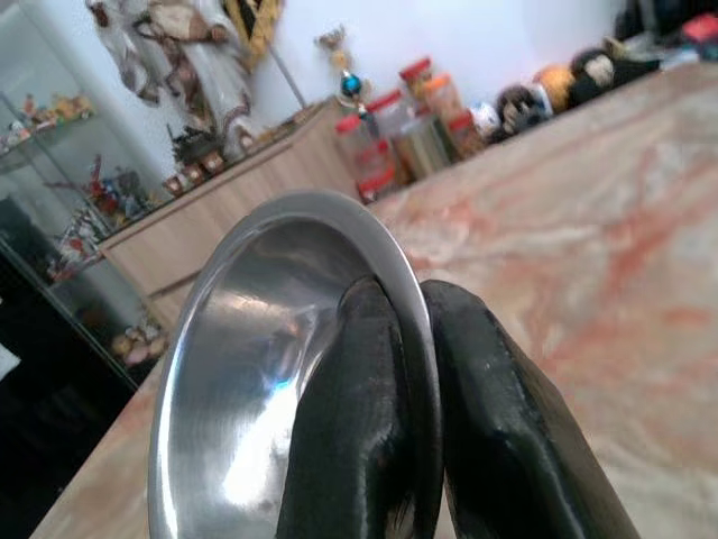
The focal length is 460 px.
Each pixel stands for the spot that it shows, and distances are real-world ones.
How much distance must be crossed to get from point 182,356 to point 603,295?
309mm

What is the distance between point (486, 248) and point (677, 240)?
0.576ft

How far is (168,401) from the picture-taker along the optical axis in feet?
0.51

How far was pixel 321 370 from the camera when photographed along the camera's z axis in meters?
0.07

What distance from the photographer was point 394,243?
3.61 inches

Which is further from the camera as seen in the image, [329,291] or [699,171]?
[699,171]

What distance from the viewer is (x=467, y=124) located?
49.85 inches

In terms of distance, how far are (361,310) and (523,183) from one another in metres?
0.56

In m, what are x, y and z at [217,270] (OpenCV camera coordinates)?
(-0.049, 0.001, 0.156)

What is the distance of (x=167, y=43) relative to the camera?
1174 mm

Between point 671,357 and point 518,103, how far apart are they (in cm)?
116.5

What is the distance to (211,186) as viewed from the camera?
39.07 inches

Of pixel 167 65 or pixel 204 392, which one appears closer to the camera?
pixel 204 392

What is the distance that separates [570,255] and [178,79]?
45.31 inches

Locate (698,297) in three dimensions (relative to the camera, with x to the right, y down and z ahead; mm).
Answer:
(224, 20, 299)

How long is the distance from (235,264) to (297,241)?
0.03 m

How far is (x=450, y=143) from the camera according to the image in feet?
3.85

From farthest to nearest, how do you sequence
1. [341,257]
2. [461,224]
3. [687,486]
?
[461,224] > [687,486] > [341,257]

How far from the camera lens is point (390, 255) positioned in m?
0.09

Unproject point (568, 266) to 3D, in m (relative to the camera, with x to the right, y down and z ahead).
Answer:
(0.181, 0.000, 0.393)

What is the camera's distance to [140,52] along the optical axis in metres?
1.18

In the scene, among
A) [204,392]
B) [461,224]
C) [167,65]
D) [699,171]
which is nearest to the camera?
[204,392]

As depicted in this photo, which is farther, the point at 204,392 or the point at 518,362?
the point at 204,392
